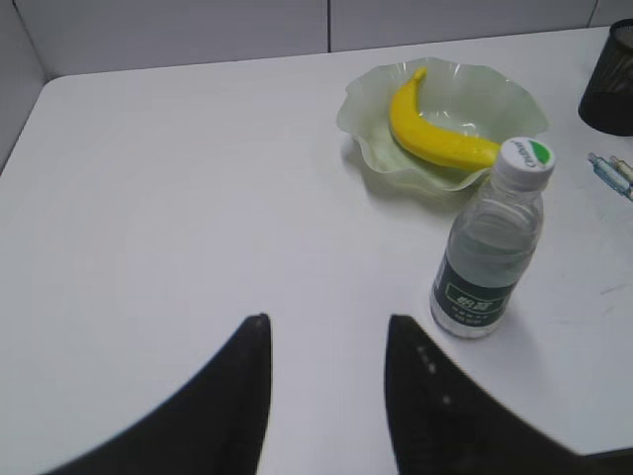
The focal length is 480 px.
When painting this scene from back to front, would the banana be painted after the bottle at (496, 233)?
no
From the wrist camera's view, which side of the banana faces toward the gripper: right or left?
left
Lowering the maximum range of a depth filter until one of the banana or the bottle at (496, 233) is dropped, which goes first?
the banana
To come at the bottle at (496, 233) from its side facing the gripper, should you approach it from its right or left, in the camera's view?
left
